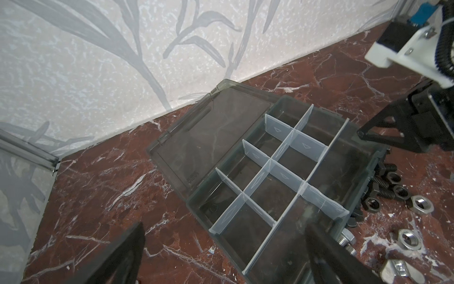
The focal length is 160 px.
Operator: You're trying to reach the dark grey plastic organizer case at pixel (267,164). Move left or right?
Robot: Should be right.
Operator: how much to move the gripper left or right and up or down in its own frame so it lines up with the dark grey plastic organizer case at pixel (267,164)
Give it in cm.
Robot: Move the gripper 7.6cm to the right and 7.3cm down.
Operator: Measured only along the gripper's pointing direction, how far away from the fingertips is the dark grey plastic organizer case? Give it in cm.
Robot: About 17.4cm.
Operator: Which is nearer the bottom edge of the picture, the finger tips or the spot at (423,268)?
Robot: The spot at (423,268) is nearer the bottom of the picture than the finger tips.
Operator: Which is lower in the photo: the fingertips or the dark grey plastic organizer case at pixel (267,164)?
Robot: In the photo, the fingertips appear lower than the dark grey plastic organizer case at pixel (267,164).
